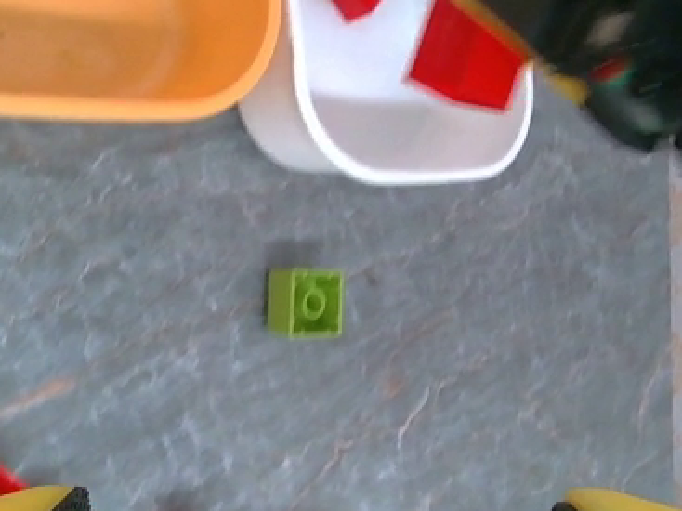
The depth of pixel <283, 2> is 29 cm.
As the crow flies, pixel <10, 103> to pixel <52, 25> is 9 cm.
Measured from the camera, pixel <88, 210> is 30 cm away.
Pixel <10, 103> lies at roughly 22 cm from the camera.
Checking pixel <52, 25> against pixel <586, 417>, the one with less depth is pixel <52, 25>.
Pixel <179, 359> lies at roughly 33 cm from the camera.
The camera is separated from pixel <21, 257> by 28 cm.
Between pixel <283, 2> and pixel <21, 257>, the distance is 14 cm.
